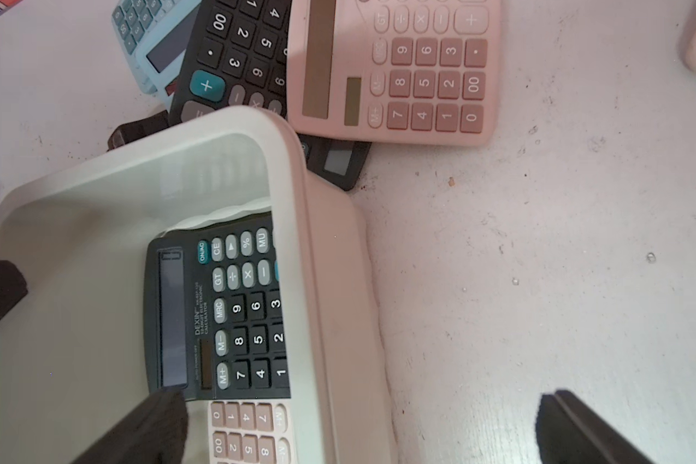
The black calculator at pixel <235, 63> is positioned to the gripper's left.
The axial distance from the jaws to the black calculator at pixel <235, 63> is 0.222m.
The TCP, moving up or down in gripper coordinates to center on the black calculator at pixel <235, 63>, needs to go 0.053m up.
